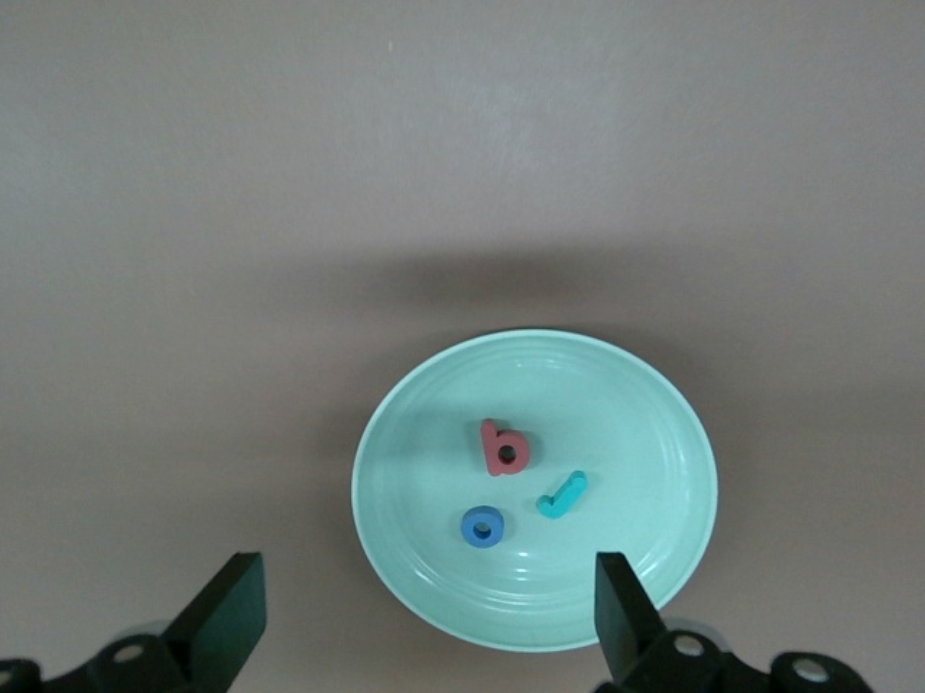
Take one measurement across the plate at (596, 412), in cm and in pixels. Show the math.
True span ≈ 19.3 cm
Edges: (377, 571), (688, 406)
Span in pixels = sqrt((688 - 377)^2 + (571 - 406)^2) = 352 px
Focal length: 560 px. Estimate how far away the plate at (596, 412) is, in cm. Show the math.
Distance = focal length * true span / span in pixels = 560 * 19.3 / 352 = 30.7 cm
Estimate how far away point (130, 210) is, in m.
0.294
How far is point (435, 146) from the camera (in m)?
0.279
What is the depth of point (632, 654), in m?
0.115
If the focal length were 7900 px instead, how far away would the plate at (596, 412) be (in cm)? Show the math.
Distance = focal length * true span / span in pixels = 7900 * 19.3 / 352 = 433.2 cm
